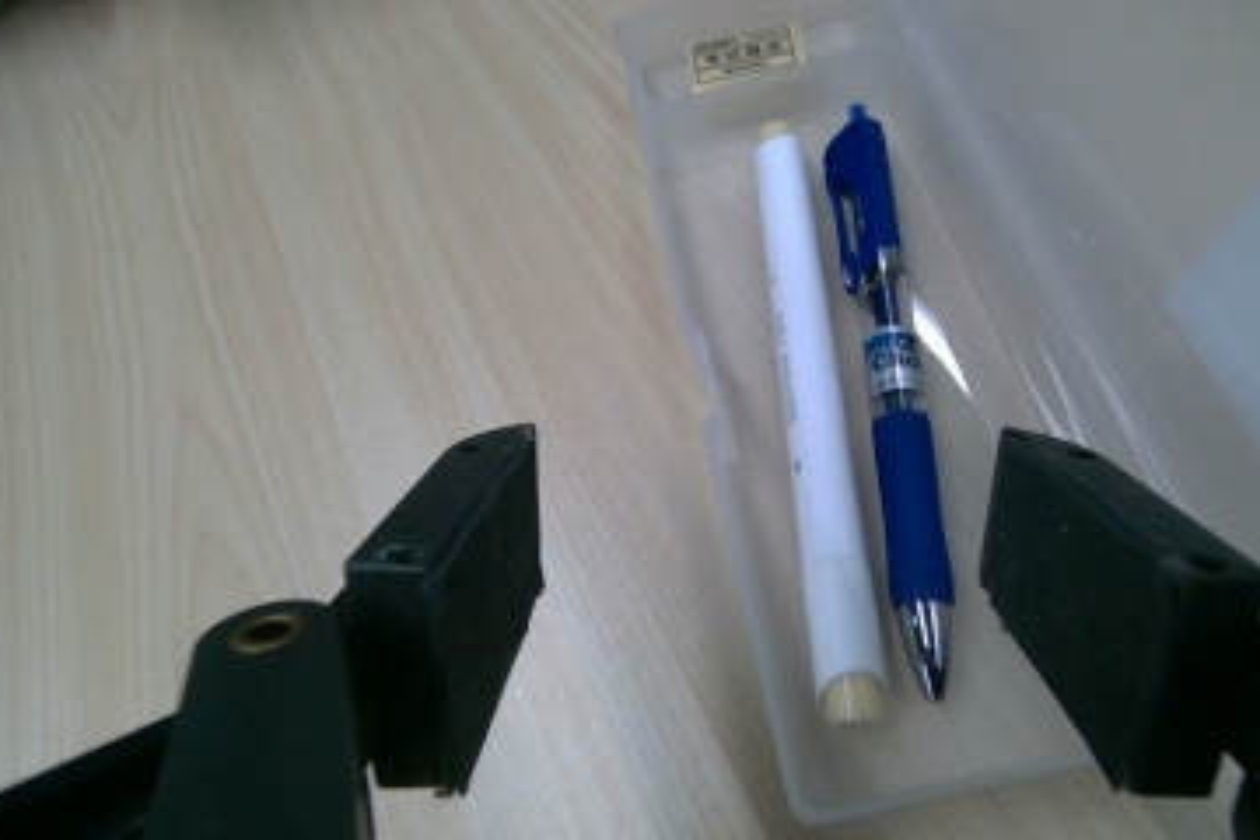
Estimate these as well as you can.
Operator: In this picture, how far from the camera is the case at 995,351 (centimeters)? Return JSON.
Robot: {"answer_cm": 17}
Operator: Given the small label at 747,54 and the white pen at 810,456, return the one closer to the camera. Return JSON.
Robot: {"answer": "white pen"}
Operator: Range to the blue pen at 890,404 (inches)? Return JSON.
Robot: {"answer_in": 6}
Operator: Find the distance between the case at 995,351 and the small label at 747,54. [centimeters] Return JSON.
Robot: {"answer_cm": 11}
